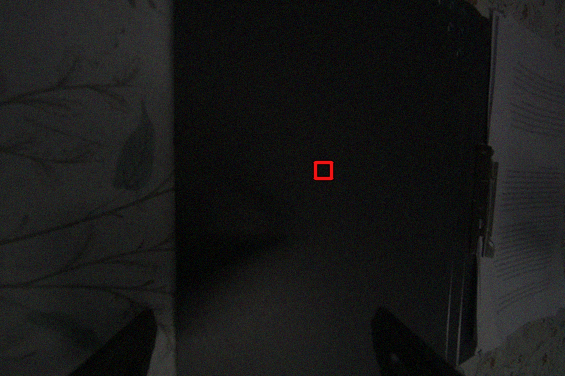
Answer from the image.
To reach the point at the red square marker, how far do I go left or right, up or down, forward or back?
Right by 3.7 cm, up by 4.1 cm, forward by 6.3 cm

